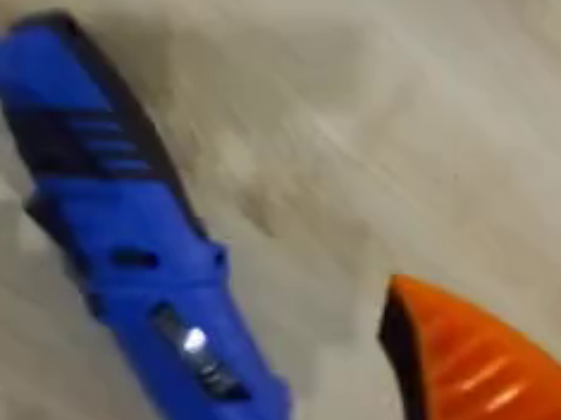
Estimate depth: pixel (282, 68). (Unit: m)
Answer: 0.350 m
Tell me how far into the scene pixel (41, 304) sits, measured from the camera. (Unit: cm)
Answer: 33.2 cm
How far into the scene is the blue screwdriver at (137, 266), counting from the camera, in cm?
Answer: 30.4 cm
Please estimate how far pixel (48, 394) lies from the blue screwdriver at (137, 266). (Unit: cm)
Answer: 7.8 cm
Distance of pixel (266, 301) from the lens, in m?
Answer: 0.366 m
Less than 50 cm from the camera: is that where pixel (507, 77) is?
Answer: Yes
